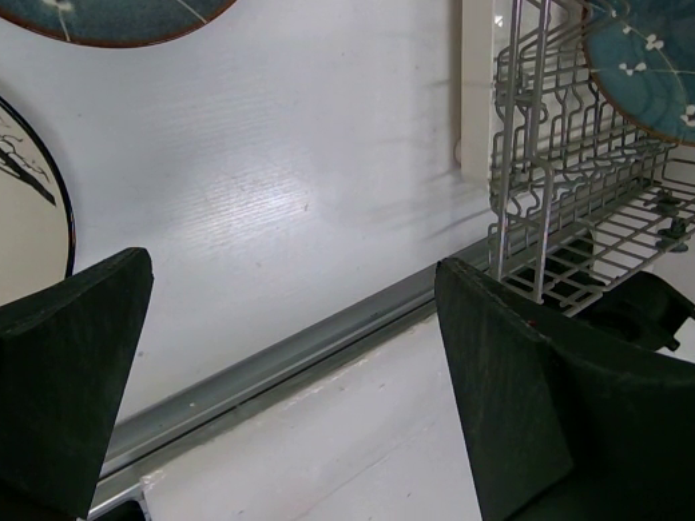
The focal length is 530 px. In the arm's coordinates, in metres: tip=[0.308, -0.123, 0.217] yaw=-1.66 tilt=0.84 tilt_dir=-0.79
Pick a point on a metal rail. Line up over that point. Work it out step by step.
Metal rail: pixel (286, 362)
Spot straight below the gripper: (102, 154)
Gap right in the picture ≈ 0.135 m
Gap up in the picture ≈ -0.196 m
Picture right, in the arm's axes = (cos(yaw), sin(yaw)) = (cos(-1.66), sin(-1.66)) = (-0.089, -0.996)
Picture up, in the arm's axes = (-sin(yaw), cos(yaw)) = (0.996, -0.089)
Move = gap right × picture right + gap up × picture up = 0.135 × (-0.089, -0.996) + (-0.196) × (0.996, -0.089) = (-0.207, -0.117) m
Goal = tip + move = (0.308, -0.123) + (-0.207, -0.117) = (0.101, -0.240) m
Distance to move = √((-0.207)² + (-0.117)²) = 0.238 m
Lined up already (within 0.02 m)? 0.238 ≥ 0.02, so no
